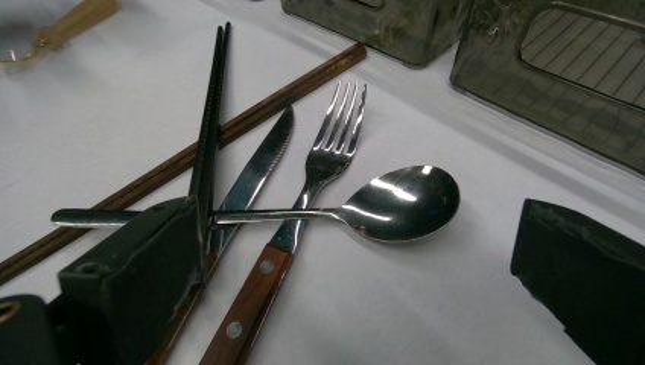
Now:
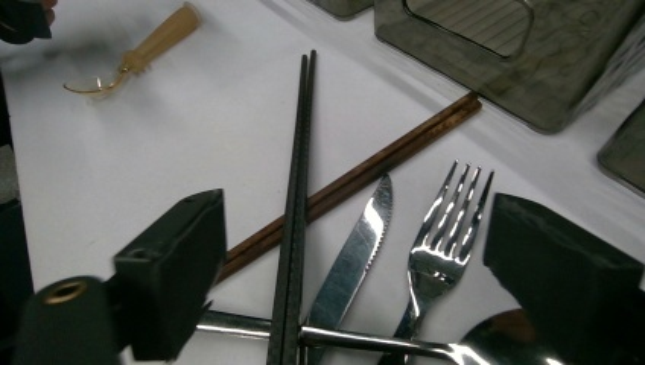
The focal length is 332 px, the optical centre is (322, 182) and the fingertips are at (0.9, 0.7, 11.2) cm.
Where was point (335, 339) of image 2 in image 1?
[242, 217]
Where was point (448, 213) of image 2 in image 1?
[338, 125]
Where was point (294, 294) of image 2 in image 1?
[204, 193]
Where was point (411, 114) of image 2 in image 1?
[311, 63]
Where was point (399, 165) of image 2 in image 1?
[300, 98]
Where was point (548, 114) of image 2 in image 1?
[413, 51]
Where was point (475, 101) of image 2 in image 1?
[361, 48]
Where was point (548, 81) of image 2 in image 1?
[407, 24]
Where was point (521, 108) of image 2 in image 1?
[395, 51]
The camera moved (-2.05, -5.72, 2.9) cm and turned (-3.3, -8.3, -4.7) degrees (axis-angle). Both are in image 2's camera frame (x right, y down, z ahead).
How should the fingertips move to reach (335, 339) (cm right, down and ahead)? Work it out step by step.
In image 1: (242, 217)
Lens distortion: small
Without the rotation = (242, 217) rotated by (3.3, 8.3, 4.7) degrees = (290, 193)
Parallax in y = 193 - 339 = -146 px
Pixels from centre = 193 - 182 = 11 px
Depth = (focal length × move down - pixels from centre × move ahead) / parallax = (332 × (-5.72) - 11 × 2.9) / (-146) = (-1899.04 - 31.9) / (-146) = -1930.94 / (-146) = 13.2 cm
Right of the camera = (x - centre x) × depth / focal length = (335 - 322) × 13.2 / 332 = 0.5 cm
Down from the camera = (y - centre y) × depth / focal length = (339 - 182) × 13.2 / 332 = 6.2 cm
Offset = (right, down, depth) - fingertips = (0.5, 6.2, 13.2) - (0.9, 0.7, 11.2) = (-0.4, 5.5, 2.0) cm
Between the fingers? no
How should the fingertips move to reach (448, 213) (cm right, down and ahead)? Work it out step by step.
In image 1: (338, 125)
Lens distortion: small
Without the rotation = (338, 125) rotated by (3.3, 8.3, 4.7) degrees = (393, 107)
Parallax in y = 107 - 213 = -106 px
Pixels from centre = 107 - 182 = -75 px
Depth = (focal length × move down - pixels from centre × move ahead) / parallax = (332 × (-5.72) - (-75) × 2.9) / (-106) = (-1899.04 - (-217.5)) / (-106) = -1681.54 / (-106) = 15.9 cm
Right of the camera = (x - centre x) × depth / focal length = (448 - 322) × 15.9 / 332 = 6.0 cm
Down from the camera = (y - centre y) × depth / focal length = (213 - 182) × 15.9 / 332 = 1.5 cm
Offset = (right, down, depth) - fingertips = (6.0, 1.5, 15.9) - (0.9, 0.7, 11.2) = (5.1, 0.8, 4.7) cm
Between the fingers? no
